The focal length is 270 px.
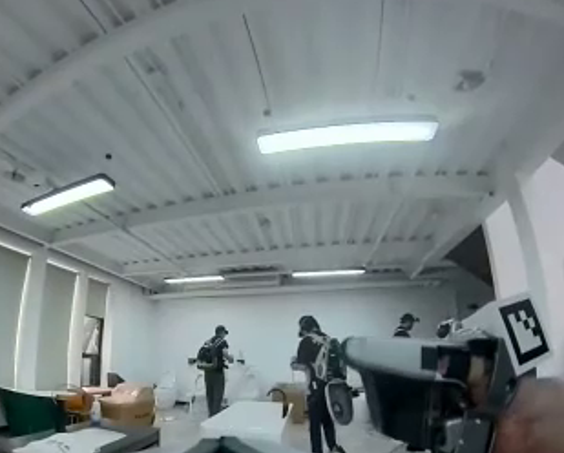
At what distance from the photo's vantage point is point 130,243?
12.199 ft

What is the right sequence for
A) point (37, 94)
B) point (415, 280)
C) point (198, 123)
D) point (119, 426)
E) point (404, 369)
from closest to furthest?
point (404, 369)
point (119, 426)
point (37, 94)
point (198, 123)
point (415, 280)

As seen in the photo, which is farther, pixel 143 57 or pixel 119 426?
pixel 143 57

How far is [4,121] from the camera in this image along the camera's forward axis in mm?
1281

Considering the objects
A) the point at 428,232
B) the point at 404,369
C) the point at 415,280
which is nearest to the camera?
the point at 404,369

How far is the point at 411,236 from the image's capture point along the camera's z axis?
13.071 ft

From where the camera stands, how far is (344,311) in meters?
4.89

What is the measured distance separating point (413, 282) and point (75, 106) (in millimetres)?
5186

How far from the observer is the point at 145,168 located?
91.34 inches

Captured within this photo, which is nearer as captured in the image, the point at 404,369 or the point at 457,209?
the point at 404,369

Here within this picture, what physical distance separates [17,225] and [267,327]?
14.207ft

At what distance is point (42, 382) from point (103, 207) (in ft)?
8.82

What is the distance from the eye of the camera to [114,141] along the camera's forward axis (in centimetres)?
195.0

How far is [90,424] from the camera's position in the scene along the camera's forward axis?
1.00 metres

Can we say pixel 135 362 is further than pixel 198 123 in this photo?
Yes

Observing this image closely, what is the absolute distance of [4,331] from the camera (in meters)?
2.13

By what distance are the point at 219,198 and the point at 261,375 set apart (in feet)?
11.37

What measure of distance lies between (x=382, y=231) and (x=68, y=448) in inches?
142.48

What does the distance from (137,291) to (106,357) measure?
154.8 cm

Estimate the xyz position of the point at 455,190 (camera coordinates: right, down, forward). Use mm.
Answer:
(1646, -399, 2609)

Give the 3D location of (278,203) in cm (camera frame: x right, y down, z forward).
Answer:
(-3.3, -22.2, 275.3)

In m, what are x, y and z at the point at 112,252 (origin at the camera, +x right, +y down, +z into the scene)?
(-2.763, 0.319, 3.974)

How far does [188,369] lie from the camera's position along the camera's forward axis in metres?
4.69
